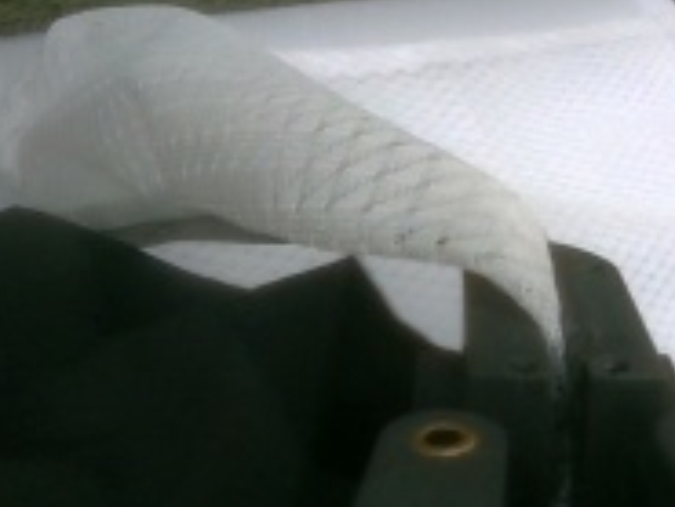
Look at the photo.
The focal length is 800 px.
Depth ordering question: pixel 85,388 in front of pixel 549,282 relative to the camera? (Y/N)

N

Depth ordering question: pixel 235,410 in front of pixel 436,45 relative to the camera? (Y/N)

Y

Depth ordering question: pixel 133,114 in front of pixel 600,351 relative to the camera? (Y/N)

N

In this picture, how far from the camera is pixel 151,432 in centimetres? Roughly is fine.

20cm

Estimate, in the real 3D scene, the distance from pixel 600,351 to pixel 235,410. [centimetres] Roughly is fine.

13cm

